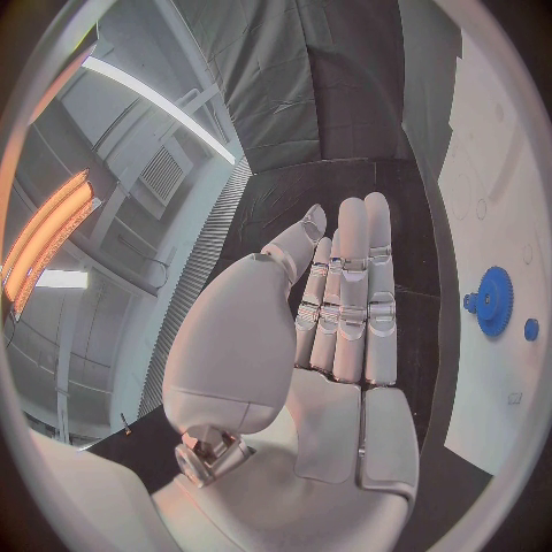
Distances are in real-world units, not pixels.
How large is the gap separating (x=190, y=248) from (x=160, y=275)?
51.7cm

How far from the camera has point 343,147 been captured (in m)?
1.018

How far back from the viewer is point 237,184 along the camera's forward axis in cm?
152.4

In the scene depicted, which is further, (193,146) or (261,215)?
(193,146)

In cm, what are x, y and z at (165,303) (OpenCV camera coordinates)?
(-122.0, 22.8, 139.9)

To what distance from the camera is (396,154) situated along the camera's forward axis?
87.6 centimetres

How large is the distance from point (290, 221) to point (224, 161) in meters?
1.570

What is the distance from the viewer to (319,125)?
3.182 feet

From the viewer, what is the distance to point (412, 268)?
621 mm

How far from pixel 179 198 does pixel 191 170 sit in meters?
0.371

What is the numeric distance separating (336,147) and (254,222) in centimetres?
81.9

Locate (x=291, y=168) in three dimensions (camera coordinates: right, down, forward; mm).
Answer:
(106, -726, 1186)

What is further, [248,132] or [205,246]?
[205,246]

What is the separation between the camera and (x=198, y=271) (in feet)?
4.321

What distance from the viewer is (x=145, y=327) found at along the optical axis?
139.0 centimetres

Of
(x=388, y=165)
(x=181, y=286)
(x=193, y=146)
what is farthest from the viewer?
(x=193, y=146)

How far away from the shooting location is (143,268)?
1553 millimetres

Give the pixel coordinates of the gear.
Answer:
(496, 301)
